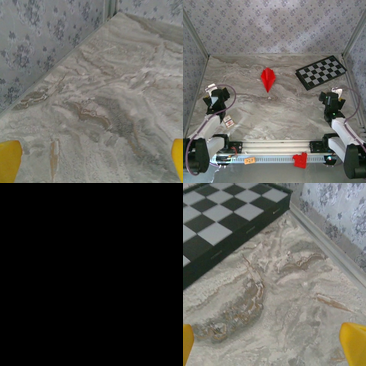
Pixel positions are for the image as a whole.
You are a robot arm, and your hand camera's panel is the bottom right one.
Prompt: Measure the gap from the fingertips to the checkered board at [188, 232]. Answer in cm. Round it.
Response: The checkered board at [188, 232] lies roughly 21 cm from the fingertips.

